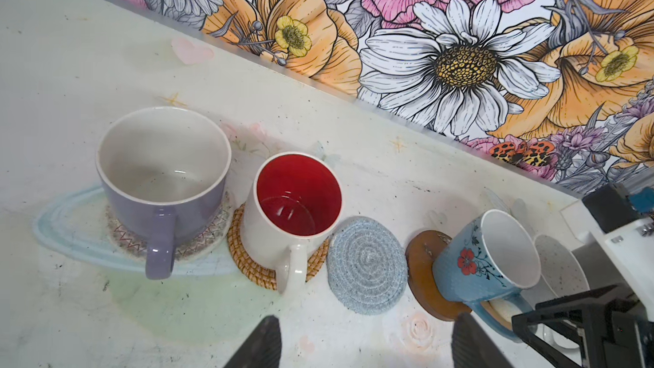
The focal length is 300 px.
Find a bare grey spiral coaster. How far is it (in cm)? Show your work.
Pixel: (366, 270)
Endpoints: (365, 217), (367, 315)
Size in pixels = √((367 − 365)² + (315 − 217)²) = 98 px
Real size ≈ 11.0 cm
Distance from the camera = focal length × real size ÷ size in pixels = 300 × 11.0 ÷ 98 = 33.7 cm
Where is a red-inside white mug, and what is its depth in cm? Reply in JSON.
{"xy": [296, 201], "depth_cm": 34.1}
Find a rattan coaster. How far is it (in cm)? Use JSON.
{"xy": [249, 270], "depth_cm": 29.2}
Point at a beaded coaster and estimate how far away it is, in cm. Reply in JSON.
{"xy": [129, 247], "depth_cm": 26.0}
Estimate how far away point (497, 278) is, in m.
0.295
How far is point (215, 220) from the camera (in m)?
0.302
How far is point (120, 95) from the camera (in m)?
0.337
